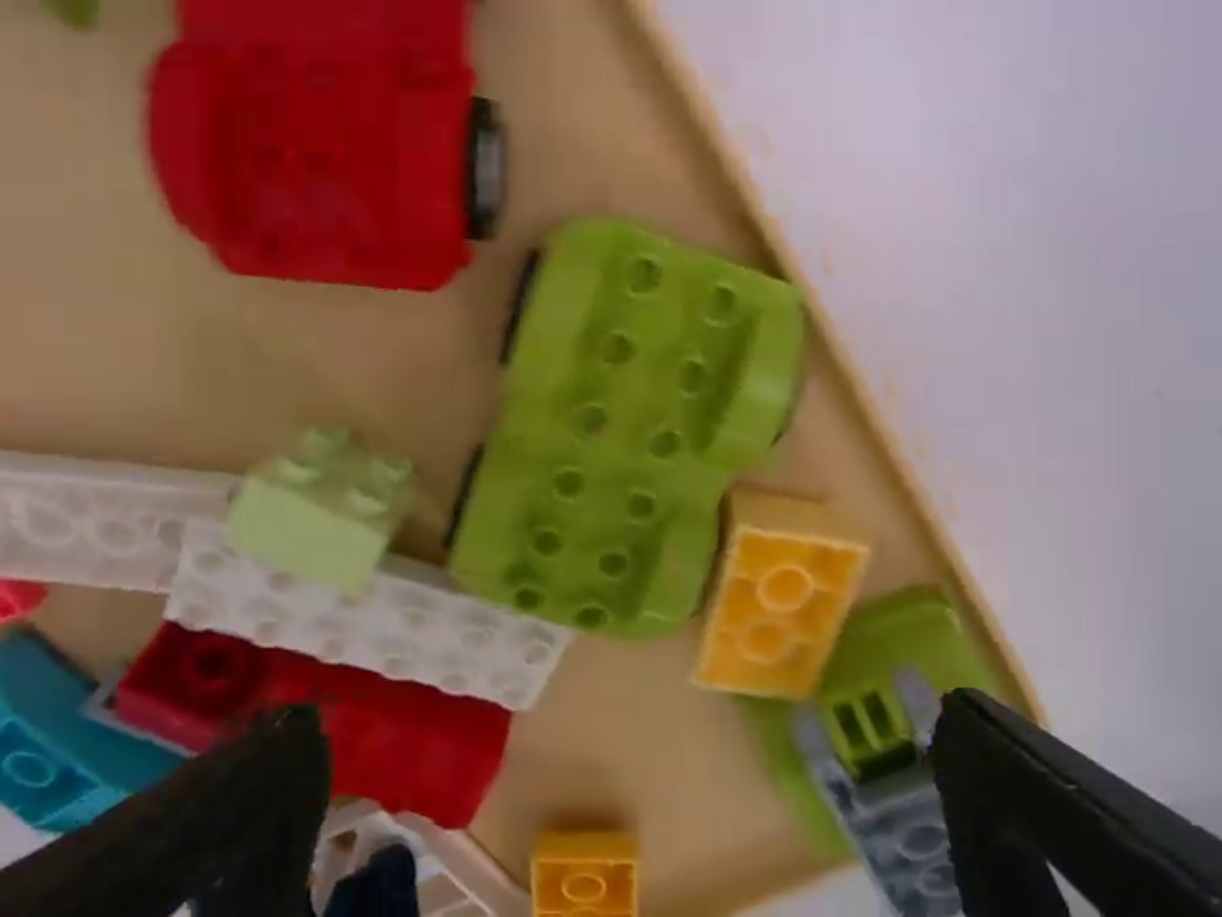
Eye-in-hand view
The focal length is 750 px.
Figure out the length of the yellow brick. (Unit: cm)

5.1

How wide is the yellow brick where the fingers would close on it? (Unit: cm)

3.3

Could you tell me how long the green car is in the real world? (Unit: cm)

9.2

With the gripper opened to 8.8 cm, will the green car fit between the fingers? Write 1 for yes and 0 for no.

1

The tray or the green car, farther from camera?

tray

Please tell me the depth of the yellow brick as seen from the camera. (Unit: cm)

17.9

